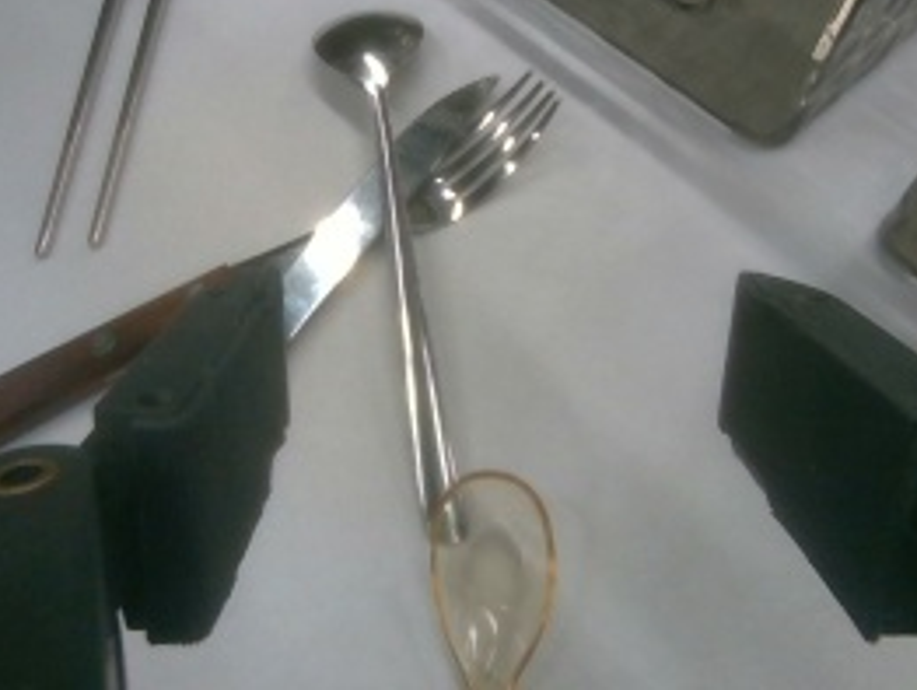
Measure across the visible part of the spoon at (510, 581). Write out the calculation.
Real size: about 2.7 cm
Opposite edges: (432, 581), (554, 581)
Size in pixels = 554 - 432 = 122 px
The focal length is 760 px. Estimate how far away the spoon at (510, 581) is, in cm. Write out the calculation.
Depth = focal length * real size / size in pixels = 760 * 2.7 / 122 = 16.8 cm
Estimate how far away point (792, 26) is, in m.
0.19
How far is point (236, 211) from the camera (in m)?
0.23
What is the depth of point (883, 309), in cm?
20.1
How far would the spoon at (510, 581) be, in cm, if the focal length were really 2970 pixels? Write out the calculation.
Depth = focal length * real size / size in pixels = 2970 * 2.7 / 122 = 65.7 cm
